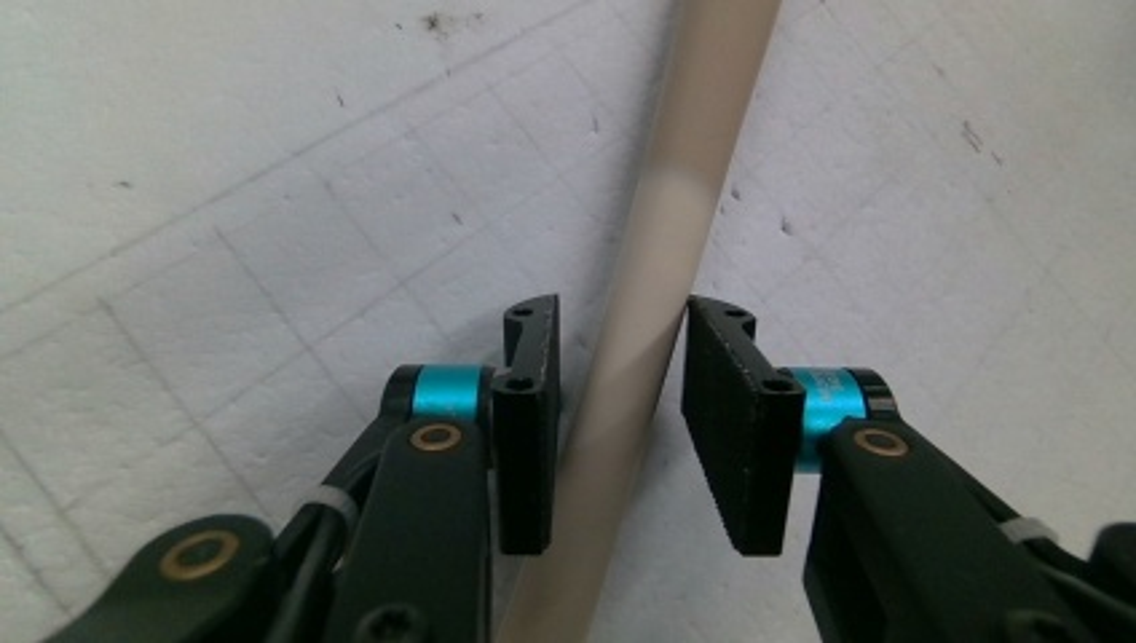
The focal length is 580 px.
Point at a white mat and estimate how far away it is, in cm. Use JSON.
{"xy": [242, 202], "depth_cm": 10.1}
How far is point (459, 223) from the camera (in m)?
0.112
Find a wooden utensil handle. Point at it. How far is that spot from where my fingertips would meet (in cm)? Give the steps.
Where the fingertips would meet: pixel (617, 359), depth ≈ 11.4 cm
Wooden utensil handle: pixel (657, 269), depth ≈ 9.6 cm
Forward = object depth - fingertip depth = 9.6 - 11.4 = -1.8 cm
Right of the fingertips ≈ 0.5 cm
Down from the fingertips ≈ -1.6 cm
Distance = √(forward² + right² + down²) = √((-1.8)² + 0.5² + (-1.6)²) = 2.5 cm
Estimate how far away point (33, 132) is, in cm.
9.4
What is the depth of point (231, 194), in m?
0.101
